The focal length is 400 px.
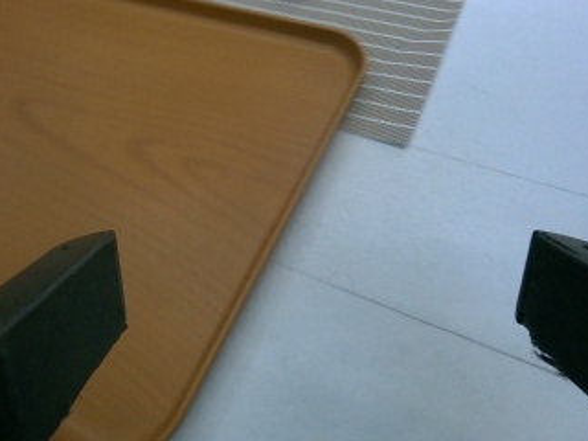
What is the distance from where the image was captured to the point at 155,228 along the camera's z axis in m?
0.20

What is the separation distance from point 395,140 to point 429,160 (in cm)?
2.1

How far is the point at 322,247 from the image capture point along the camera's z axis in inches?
7.77

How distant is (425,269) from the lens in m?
0.19

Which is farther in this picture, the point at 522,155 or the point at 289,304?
the point at 522,155

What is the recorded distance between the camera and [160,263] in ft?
0.64

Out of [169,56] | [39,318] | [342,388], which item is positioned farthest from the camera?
[169,56]

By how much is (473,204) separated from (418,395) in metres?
0.10

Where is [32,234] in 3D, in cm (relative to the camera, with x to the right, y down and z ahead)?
(-14.1, 0.7, 20.9)

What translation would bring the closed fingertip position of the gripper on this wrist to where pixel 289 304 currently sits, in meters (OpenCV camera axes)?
(-0.008, 0.032, 0.072)

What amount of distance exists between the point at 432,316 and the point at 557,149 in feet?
0.39

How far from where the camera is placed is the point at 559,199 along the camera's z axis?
0.20m

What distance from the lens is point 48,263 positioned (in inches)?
2.88

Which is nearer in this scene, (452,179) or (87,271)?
(87,271)

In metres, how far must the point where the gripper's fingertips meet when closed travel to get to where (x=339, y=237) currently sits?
0.09

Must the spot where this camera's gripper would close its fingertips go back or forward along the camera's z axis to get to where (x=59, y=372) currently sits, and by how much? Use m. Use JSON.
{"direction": "back", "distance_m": 0.046}

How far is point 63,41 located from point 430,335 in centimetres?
31.5

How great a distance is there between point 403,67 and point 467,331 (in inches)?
6.47

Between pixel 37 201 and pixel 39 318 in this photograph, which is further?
pixel 37 201

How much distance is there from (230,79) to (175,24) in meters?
0.07

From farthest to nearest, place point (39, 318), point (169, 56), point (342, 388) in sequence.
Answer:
point (169, 56), point (342, 388), point (39, 318)

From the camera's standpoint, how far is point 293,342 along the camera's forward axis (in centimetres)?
17.6

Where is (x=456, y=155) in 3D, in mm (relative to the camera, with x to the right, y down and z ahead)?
(88, -35, 218)

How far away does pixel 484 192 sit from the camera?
8.13 inches

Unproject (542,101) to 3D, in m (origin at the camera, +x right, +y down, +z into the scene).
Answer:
(0.142, -0.068, 0.231)

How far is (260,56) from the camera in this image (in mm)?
262

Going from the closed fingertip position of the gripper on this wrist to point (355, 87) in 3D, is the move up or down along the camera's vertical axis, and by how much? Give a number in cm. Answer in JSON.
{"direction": "up", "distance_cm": 8.3}
